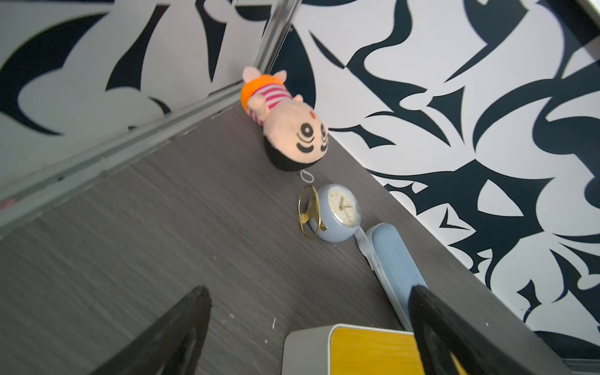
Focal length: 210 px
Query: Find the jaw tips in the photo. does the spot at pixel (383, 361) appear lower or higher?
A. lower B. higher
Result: A
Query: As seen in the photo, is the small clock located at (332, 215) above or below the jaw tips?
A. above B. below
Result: A
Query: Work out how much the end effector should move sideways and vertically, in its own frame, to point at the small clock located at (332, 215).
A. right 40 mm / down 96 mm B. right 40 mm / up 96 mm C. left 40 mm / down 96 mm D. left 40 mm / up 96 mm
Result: A
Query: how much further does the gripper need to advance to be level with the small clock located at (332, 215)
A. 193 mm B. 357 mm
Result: A
